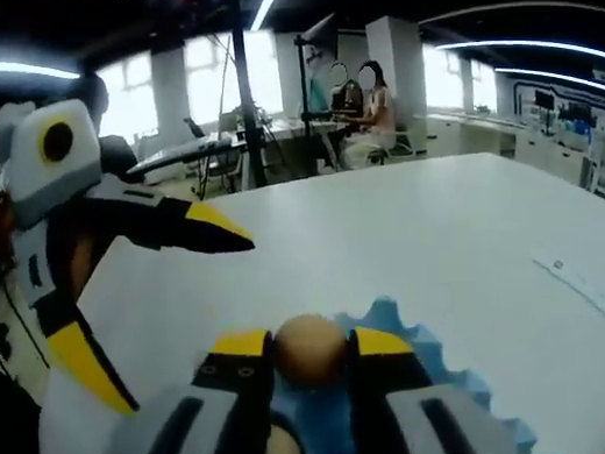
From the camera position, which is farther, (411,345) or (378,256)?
(378,256)

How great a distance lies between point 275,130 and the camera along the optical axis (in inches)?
74.74

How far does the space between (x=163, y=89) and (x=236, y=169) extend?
2949 millimetres

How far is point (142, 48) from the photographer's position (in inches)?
107.58

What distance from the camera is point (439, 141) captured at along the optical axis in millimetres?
2698

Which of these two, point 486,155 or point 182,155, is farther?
point 486,155

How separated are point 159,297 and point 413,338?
0.814 ft

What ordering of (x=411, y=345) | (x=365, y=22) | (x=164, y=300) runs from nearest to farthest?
(x=411, y=345) → (x=164, y=300) → (x=365, y=22)

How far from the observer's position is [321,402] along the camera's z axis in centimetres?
10.6

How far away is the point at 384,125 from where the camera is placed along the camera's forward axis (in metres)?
1.889

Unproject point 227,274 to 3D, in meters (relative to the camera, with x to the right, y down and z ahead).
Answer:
(-0.085, 0.054, 0.264)

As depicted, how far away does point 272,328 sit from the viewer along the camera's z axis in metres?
0.191

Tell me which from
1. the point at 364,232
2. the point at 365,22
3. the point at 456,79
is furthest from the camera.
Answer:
the point at 456,79

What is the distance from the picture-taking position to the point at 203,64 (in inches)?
128.68

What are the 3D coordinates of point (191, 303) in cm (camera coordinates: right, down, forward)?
(-11.3, 7.8, 22.3)

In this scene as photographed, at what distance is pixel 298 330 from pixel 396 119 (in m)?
2.181

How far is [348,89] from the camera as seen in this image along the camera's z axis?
221.6 cm

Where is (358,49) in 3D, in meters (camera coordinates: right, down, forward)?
(1.106, -3.563, 3.869)

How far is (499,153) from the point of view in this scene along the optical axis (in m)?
2.432

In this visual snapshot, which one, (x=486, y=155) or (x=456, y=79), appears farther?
(x=456, y=79)

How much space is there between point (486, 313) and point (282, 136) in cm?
192.1

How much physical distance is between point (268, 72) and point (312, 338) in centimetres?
461.7

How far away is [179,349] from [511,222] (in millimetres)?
459
